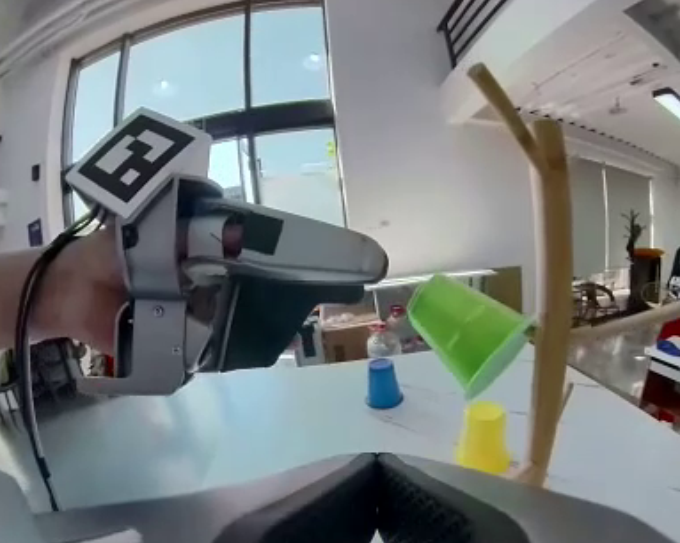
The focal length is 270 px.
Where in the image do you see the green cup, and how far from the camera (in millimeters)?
(469,329), 152 millimeters

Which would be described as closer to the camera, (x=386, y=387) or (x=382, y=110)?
(x=386, y=387)

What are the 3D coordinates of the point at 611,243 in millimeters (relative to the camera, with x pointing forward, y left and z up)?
(3156, -4374, 669)

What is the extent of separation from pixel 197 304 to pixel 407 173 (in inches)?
117.49

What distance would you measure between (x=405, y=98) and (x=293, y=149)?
1.351m

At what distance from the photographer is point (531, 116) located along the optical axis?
2707 mm

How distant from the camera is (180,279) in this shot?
5.08 inches

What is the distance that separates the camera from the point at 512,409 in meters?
0.353

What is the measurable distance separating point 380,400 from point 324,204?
2803 millimetres

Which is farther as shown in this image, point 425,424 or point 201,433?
point 201,433

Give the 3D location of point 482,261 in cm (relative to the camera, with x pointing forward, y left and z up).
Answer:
(290.5, -165.2, 15.7)

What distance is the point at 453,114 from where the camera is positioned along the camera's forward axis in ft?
8.475

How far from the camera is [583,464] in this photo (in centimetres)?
19.8

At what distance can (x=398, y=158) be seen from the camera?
280.5 centimetres

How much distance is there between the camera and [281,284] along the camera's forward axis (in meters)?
0.167

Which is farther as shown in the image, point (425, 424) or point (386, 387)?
point (386, 387)

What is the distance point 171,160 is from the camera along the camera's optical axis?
134 millimetres

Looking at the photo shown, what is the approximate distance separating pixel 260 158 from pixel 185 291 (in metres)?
3.258
